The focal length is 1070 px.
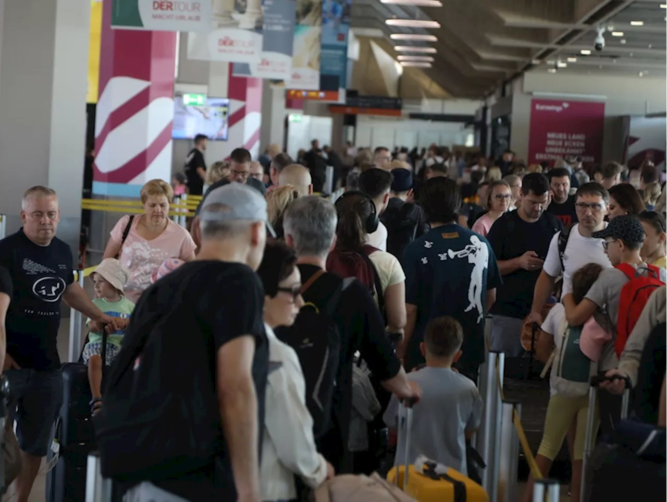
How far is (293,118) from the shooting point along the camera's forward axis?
44.0 m

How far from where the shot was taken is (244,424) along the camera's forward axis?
2.92 m

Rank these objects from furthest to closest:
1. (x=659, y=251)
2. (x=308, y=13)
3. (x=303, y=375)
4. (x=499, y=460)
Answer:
(x=308, y=13), (x=659, y=251), (x=499, y=460), (x=303, y=375)

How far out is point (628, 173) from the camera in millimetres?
20656

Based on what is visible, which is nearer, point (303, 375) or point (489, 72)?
point (303, 375)

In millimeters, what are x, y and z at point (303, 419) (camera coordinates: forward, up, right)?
(3209, -505, -91)

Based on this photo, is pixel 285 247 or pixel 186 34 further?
pixel 186 34

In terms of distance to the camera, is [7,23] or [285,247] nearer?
[285,247]

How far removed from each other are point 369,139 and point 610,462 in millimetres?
62660

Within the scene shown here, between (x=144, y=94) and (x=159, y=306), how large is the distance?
12.1 metres

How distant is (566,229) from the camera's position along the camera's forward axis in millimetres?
6781

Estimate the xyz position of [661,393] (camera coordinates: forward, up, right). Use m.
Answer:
(4.30, -0.57, 1.31)

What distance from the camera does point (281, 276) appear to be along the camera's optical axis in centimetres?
343

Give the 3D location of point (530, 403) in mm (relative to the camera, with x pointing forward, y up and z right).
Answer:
(7926, -1128, 1453)

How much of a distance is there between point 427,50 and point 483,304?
1215 inches

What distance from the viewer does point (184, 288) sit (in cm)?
295

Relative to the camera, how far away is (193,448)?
2.91 m

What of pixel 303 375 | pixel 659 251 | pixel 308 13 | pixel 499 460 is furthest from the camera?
pixel 308 13

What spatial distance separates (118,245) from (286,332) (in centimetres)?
346

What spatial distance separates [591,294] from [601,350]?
35 cm

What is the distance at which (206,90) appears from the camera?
961 inches

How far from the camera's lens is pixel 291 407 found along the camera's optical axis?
3.19 metres

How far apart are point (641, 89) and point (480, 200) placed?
2054cm
